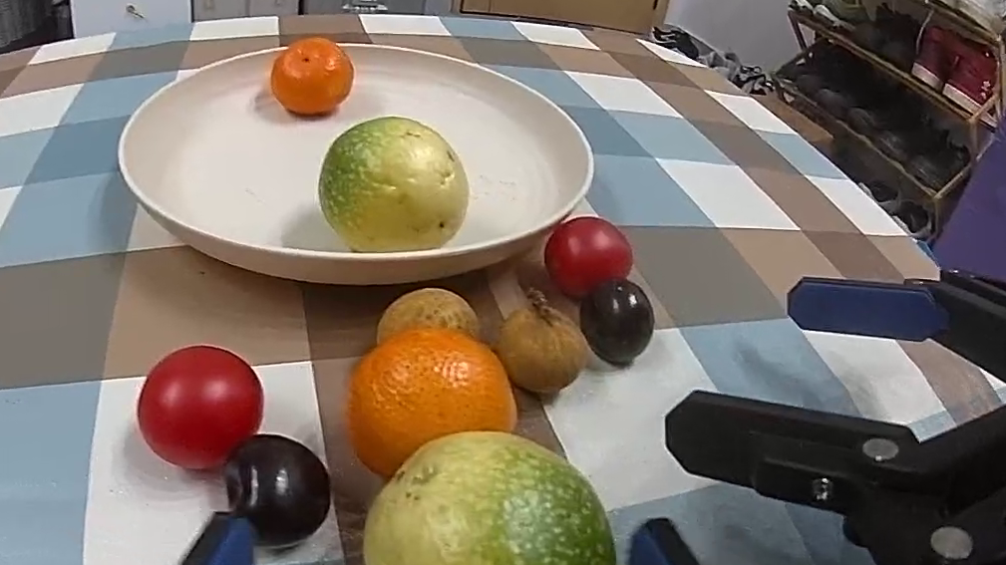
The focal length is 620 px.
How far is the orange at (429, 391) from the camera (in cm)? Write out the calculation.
Actual size ≈ 4.4 cm
Edges: (346, 423), (501, 364)
Apparent size = √((501 − 346)² + (423 − 364)²) = 166 px
Distance = focal length × actual size ÷ apparent size = 620 × 4.4 ÷ 166 = 16.4 cm
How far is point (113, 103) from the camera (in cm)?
33.7
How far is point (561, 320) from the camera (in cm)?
19.9
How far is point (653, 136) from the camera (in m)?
0.387
